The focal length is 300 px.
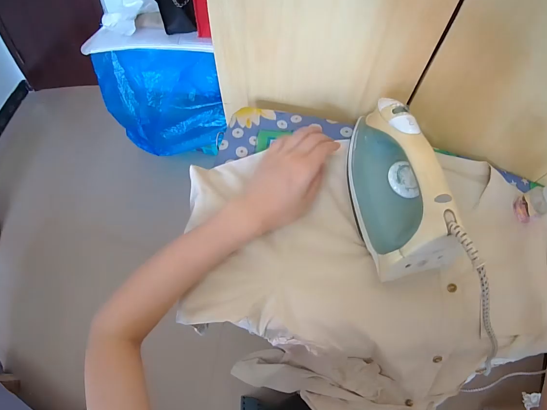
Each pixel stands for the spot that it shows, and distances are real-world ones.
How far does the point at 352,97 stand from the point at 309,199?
18.2cm

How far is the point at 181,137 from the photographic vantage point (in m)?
0.82

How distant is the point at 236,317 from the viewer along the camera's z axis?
0.30m

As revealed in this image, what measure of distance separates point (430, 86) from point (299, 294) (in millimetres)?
327

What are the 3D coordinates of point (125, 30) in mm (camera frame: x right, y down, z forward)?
(-402, -460, 611)

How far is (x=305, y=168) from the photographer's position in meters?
0.32

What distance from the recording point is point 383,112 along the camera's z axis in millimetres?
321

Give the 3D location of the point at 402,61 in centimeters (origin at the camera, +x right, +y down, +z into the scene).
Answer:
(15.6, -19.2, 32.9)

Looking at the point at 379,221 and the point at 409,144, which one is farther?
the point at 379,221

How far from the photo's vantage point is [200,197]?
35.8 cm

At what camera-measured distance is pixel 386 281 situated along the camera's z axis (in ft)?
1.06

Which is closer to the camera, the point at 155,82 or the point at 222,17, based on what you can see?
the point at 222,17

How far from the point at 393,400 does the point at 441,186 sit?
31.7 cm

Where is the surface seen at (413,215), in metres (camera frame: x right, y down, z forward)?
(0.152, 0.009, 0.300)

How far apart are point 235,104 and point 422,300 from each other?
420mm

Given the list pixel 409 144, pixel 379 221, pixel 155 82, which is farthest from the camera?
pixel 155 82

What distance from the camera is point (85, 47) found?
639 millimetres

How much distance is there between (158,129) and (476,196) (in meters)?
0.80

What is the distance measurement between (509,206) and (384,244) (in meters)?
0.26

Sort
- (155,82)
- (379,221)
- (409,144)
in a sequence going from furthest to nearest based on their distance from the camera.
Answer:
(155,82) > (379,221) > (409,144)

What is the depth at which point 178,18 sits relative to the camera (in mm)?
565

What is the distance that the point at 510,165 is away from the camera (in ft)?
1.30
